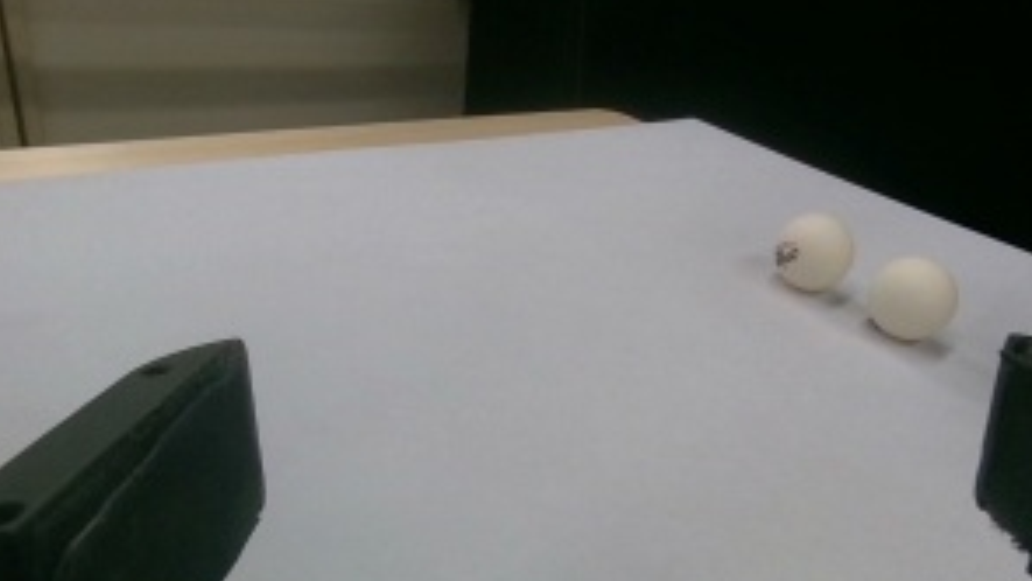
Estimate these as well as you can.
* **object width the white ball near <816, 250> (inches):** 1.4
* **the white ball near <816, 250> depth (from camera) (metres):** 0.378
